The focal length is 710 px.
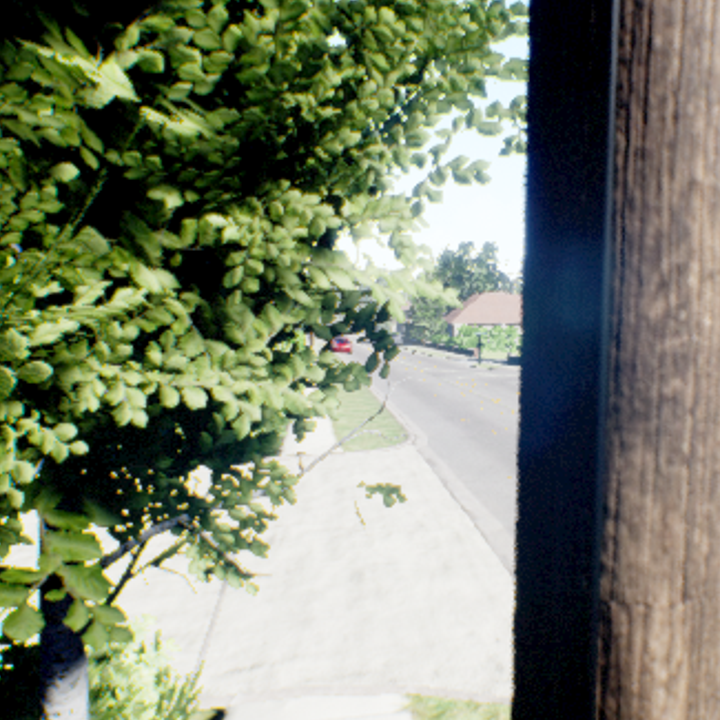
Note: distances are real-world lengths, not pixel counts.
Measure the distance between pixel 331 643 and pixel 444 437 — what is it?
1223cm

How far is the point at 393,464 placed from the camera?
14.7 metres

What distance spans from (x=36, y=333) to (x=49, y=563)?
25.1 inches

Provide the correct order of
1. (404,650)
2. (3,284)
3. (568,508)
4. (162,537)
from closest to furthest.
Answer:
(568,508), (3,284), (404,650), (162,537)

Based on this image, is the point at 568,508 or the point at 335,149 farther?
the point at 335,149

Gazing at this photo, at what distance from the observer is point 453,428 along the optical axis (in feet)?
66.1

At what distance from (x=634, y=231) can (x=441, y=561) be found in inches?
333

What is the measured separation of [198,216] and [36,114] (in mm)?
710

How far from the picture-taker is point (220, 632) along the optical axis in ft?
22.9

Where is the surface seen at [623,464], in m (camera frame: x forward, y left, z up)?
(0.56, -0.22, -0.09)

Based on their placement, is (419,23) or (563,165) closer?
(563,165)

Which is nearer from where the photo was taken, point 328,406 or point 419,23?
point 328,406

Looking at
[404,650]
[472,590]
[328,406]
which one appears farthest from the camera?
[472,590]

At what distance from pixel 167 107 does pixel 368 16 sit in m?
0.69

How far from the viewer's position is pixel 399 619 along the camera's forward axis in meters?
6.92

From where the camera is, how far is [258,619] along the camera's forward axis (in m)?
7.22

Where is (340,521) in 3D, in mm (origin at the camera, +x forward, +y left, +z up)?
(10483, 208, -2336)

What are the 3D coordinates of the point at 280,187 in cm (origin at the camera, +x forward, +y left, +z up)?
(209, 21, 49)

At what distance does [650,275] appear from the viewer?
1.79ft

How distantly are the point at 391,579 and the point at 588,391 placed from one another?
7.82 m

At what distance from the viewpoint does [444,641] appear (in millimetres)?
6414

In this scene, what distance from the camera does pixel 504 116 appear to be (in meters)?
1.85

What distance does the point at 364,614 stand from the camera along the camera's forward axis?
278 inches
